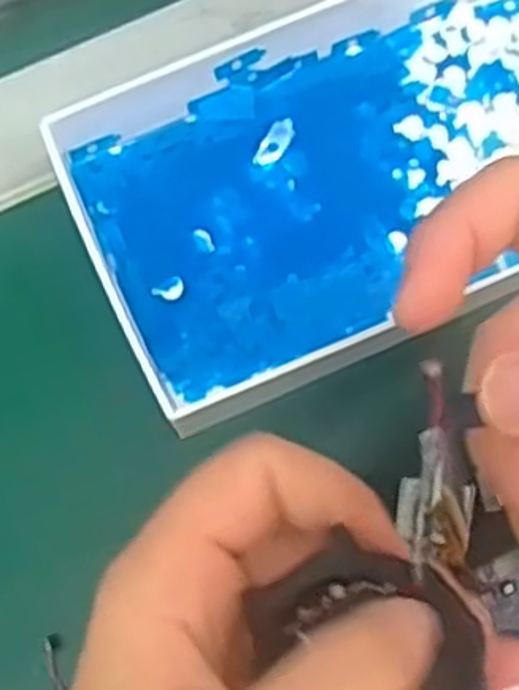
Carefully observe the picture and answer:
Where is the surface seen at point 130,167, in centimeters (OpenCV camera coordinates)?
(-3.9, -5.4, 30.9)

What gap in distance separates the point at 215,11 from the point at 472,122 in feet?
0.30

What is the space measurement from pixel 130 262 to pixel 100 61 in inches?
2.79

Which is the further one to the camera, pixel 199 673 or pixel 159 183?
pixel 159 183

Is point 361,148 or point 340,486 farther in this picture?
point 361,148

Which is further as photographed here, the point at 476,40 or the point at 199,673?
the point at 476,40

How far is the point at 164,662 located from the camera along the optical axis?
181 mm

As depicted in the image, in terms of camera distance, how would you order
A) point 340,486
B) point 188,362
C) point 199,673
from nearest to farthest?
point 199,673 < point 340,486 < point 188,362

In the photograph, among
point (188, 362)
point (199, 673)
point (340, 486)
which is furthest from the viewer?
point (188, 362)

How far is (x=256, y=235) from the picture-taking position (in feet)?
1.00

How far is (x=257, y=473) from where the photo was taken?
0.678 ft

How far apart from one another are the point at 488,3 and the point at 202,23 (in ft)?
0.30

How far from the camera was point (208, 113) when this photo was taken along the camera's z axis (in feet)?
1.03

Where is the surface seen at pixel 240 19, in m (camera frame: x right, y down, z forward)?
(-0.006, -0.106, 0.332)

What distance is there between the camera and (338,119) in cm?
31.4

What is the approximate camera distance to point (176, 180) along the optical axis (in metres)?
0.31

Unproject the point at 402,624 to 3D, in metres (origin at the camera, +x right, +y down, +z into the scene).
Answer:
(0.027, 0.052, 0.177)

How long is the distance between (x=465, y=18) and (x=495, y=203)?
5.95 inches

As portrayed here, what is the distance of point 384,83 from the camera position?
1.039 feet

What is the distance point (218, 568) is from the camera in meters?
0.20

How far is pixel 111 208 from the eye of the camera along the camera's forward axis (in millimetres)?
305

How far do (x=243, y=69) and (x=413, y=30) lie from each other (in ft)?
0.19
